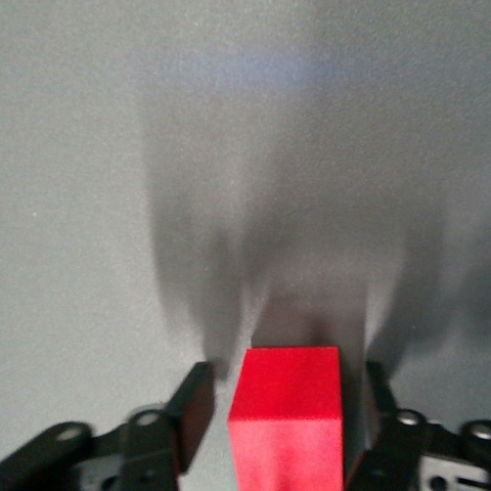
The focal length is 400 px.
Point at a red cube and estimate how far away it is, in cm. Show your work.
Position in the image: (285, 419)
Edge pixels: (229, 418), (342, 418)
Size in the image = 342 − 229 = 113 px
Physical size ≈ 3.3 cm
Depth = focal length × physical size / size in the image = 400 × 3.3 / 113 = 11.7 cm
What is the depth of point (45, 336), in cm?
14.9
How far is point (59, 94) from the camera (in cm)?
12.0
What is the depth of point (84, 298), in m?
0.143
